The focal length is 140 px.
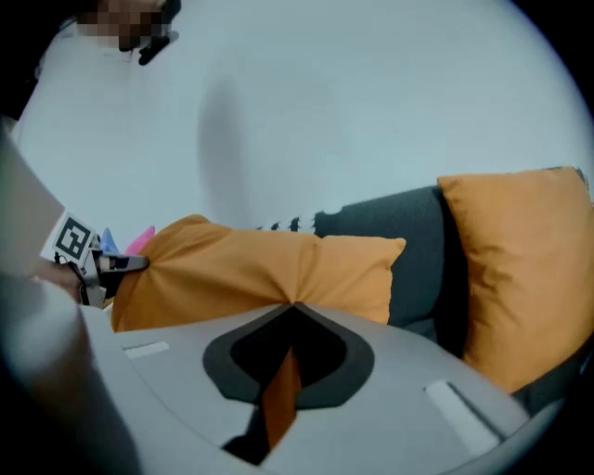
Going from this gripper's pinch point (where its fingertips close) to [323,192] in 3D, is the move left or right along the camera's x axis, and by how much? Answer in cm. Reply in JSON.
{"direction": "right", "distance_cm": 7.2}

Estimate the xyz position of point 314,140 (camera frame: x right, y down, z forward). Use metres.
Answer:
(0.040, -0.231, 0.300)

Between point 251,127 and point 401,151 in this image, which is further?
point 251,127

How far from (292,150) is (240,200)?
0.240m

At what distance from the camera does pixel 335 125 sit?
268 mm

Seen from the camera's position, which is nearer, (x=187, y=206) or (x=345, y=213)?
(x=345, y=213)

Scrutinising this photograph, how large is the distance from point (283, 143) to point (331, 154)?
130 millimetres

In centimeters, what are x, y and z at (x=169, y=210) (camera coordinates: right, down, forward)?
(-75.6, -15.3, 64.9)

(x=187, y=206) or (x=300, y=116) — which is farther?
(x=187, y=206)

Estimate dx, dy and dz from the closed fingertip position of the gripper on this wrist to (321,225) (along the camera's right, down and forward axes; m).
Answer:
(0.062, -0.076, 0.212)

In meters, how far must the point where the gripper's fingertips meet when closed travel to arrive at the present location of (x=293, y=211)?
0.315

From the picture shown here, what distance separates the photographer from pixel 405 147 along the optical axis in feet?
0.769

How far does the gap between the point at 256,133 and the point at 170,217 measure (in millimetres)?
751

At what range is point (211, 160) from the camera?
0.427m

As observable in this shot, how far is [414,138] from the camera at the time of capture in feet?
0.712

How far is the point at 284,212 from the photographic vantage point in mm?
408

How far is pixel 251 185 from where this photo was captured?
412 mm

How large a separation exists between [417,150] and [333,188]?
0.715ft

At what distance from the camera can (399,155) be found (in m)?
0.248

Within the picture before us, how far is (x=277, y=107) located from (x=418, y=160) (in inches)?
14.48

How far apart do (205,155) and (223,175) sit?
0.122 meters

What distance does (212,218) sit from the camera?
54.4 cm

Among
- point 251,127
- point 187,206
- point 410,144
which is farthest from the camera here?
point 187,206

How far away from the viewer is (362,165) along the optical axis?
288 millimetres

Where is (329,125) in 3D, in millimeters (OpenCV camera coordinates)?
(73, -257, 273)

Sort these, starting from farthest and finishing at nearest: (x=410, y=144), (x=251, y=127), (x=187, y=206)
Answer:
1. (x=187, y=206)
2. (x=251, y=127)
3. (x=410, y=144)
